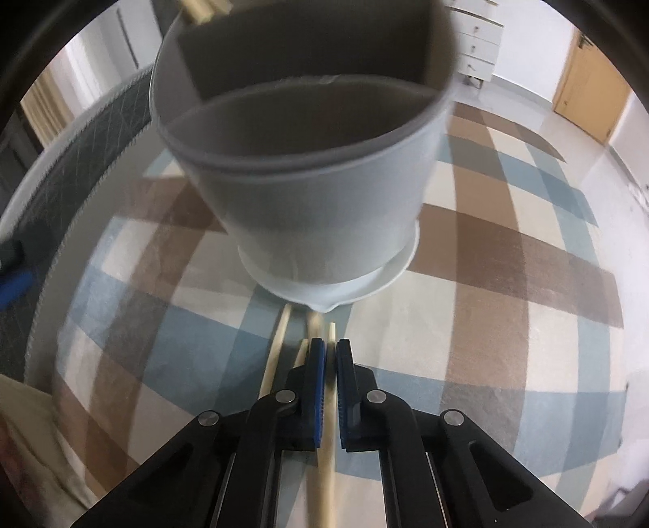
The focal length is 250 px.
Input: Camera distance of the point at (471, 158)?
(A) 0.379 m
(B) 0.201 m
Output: B
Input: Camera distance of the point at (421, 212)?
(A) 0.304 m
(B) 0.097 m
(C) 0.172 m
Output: C
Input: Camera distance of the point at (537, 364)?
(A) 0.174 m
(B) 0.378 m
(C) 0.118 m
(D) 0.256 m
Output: C
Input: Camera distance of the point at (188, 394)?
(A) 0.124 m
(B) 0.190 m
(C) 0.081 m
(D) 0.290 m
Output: A
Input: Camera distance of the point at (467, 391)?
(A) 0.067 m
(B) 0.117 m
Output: B
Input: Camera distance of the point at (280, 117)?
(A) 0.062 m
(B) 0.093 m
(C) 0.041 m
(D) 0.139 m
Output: A
